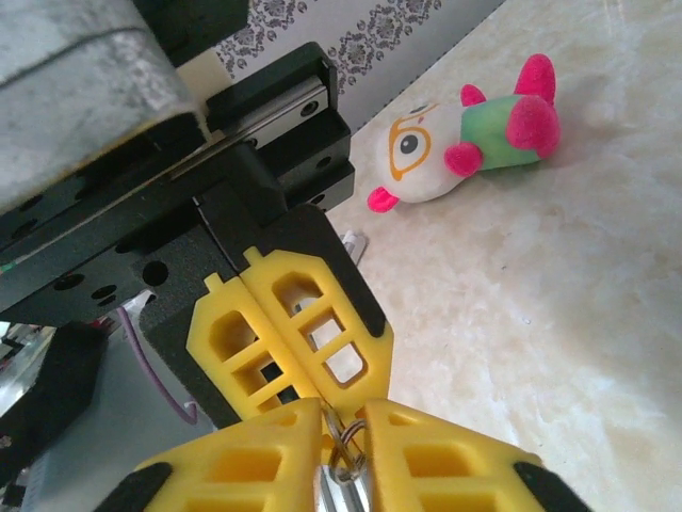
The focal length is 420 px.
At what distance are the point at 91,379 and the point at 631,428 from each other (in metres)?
0.730

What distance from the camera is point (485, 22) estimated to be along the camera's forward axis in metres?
0.627

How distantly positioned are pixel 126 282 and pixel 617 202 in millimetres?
371

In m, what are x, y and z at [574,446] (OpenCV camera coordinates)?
(0.150, 0.120, 0.267)

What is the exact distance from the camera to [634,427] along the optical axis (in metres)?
0.255

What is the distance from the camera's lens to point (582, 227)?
349 mm

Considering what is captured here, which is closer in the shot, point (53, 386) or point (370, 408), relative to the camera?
point (370, 408)

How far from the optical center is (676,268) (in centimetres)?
29.1

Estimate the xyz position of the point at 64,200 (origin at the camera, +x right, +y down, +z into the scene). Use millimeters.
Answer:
(-64, -14, 96)

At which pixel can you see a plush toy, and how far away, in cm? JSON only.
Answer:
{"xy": [433, 159], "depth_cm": 41.5}

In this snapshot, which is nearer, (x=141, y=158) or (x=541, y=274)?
(x=141, y=158)

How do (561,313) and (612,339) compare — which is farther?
(561,313)

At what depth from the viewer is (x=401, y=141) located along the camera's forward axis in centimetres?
43.8

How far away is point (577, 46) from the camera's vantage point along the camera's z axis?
0.480m

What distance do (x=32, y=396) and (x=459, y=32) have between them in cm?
87.2

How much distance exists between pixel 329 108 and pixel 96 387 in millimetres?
722

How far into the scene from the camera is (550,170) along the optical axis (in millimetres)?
402

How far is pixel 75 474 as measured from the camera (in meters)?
0.572
